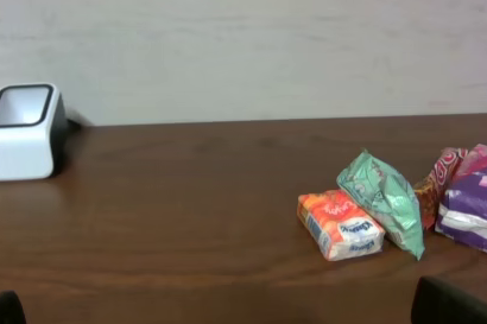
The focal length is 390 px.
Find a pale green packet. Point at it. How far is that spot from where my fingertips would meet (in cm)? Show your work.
Where the fingertips would meet: at (208, 320), depth ≈ 9.5 cm
Pale green packet: at (377, 186), depth ≈ 36.3 cm
Ahead = object depth - fingertip depth = 36.3 - 9.5 = 26.8 cm
Right of the fingertips ≈ 15.9 cm
Down from the fingertips ≈ -2.7 cm
Total distance = √(ahead² + right² + down²) = √(26.8² + 15.9² + (-2.7)²) = 31.3 cm
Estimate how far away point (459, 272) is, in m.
0.331
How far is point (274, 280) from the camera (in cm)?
32.7
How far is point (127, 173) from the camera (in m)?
0.486
